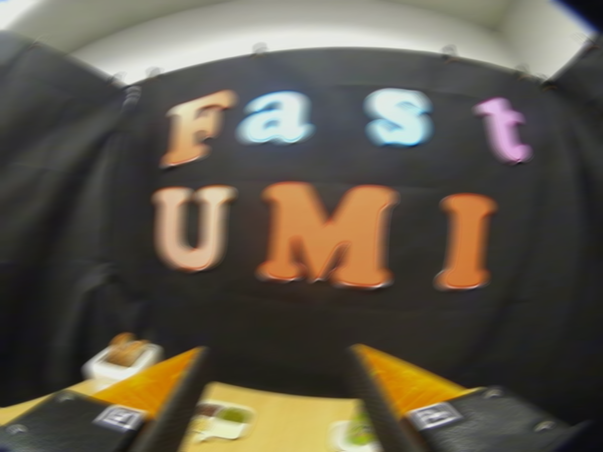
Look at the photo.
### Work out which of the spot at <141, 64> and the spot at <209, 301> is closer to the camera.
The spot at <209, 301>

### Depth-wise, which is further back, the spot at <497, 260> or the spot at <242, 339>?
The spot at <242, 339>

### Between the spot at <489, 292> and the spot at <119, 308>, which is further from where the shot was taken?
The spot at <119, 308>

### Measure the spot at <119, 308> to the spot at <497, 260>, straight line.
About 128.3 centimetres

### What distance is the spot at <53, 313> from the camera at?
About 62.9 centimetres

